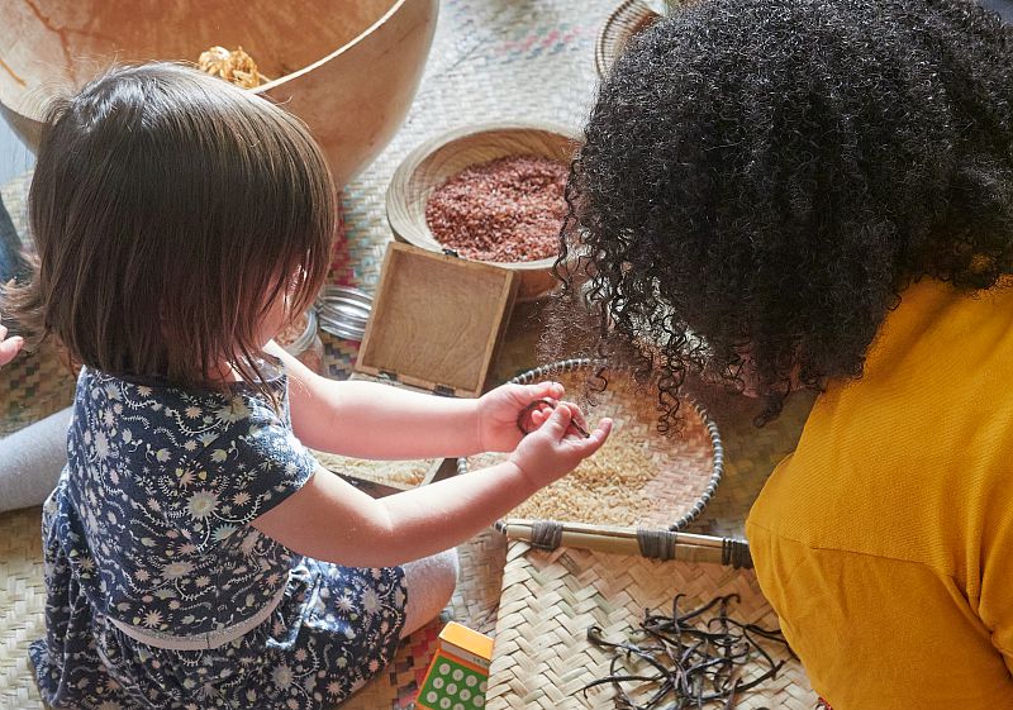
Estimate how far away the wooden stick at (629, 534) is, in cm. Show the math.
Edges: (506, 528), (723, 537)
Actual size ≈ 25.8 cm
Apparent size = sqrt((723 - 506)^2 + (537 - 528)^2) = 217 px
Focal length ≈ 1010 px
Distance from the camera = focal length * actual size / apparent size = 1010 * 25.8 / 217 = 120.1 cm
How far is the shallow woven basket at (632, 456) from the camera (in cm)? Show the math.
Edges: (513, 511), (703, 510)
Actual size ≈ 26.7 cm
Apparent size = sqrt((703 - 513)^2 + (511 - 510)^2) = 190 px
Distance from the camera = focal length * actual size / apparent size = 1010 * 26.7 / 190 = 141.9 cm
